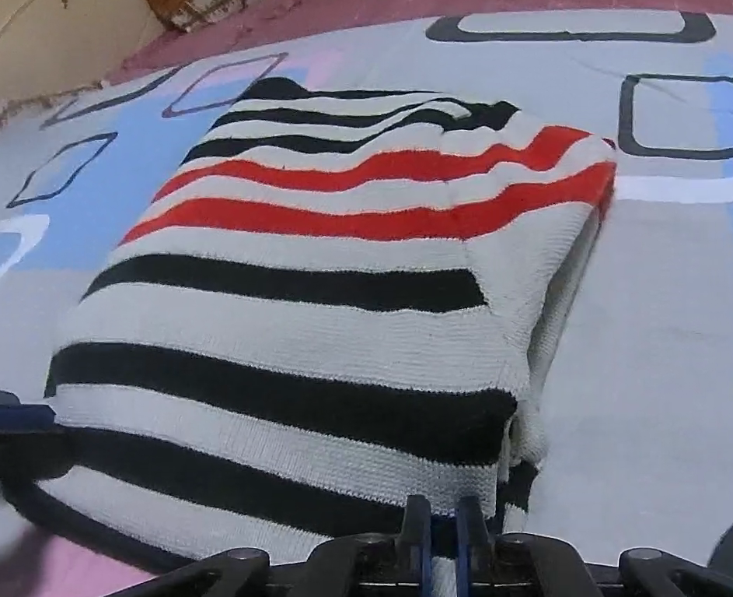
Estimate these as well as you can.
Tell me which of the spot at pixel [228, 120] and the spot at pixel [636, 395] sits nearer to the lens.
The spot at pixel [636, 395].
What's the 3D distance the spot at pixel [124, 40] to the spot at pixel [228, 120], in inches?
74.4 inches.
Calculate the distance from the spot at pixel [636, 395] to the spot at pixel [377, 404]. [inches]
3.8 inches.
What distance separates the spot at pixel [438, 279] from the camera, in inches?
7.8 inches.
